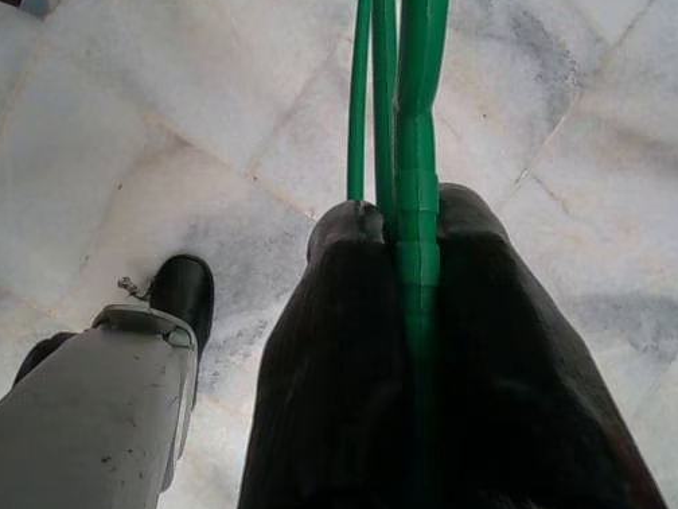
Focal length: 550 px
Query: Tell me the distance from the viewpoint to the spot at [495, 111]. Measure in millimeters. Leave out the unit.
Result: 653
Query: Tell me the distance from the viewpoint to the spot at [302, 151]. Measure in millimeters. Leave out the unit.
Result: 622
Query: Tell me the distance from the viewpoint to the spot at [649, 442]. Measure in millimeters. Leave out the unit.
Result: 749
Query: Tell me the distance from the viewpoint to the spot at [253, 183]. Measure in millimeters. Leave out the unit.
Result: 618
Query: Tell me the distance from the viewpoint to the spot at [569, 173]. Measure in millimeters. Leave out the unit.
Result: 678
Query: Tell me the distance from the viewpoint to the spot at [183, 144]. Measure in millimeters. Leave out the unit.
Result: 601
